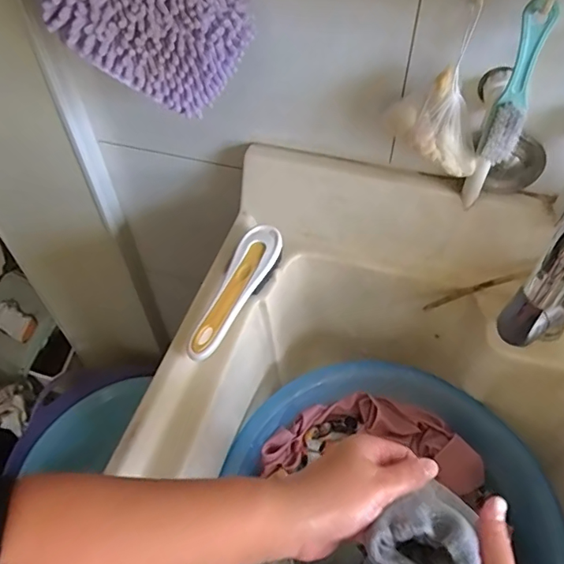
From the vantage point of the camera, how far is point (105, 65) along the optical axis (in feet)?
1.51

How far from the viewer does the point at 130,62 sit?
1.515 feet

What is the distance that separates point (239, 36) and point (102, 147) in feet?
1.14

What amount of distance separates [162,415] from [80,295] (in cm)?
57.4

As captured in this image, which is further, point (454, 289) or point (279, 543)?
point (454, 289)

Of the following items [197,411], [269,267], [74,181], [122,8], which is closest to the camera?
[122,8]

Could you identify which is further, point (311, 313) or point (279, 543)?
point (311, 313)

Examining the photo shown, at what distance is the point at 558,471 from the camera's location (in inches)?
22.12

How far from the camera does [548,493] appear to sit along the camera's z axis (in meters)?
0.52

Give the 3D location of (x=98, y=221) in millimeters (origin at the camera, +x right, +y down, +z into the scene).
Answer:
(-316, -107, 857)

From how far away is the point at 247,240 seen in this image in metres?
0.60

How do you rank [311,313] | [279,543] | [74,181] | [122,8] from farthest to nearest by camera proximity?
[74,181] > [311,313] > [122,8] > [279,543]

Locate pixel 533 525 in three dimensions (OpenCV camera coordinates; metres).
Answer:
(0.272, 0.262, 0.524)

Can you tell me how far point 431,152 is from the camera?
1.594ft

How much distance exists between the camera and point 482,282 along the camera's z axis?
586 mm

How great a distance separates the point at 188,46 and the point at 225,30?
0.04 m

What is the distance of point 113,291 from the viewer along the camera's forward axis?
0.99 m

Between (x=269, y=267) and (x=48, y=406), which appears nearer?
(x=269, y=267)

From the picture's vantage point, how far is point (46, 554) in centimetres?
27.1

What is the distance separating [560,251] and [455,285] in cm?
35.2

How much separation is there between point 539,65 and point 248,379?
46.8 cm

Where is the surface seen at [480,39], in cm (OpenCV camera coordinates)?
(20.1, -24.5, 46.6)

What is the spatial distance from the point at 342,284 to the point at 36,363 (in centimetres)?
99.3
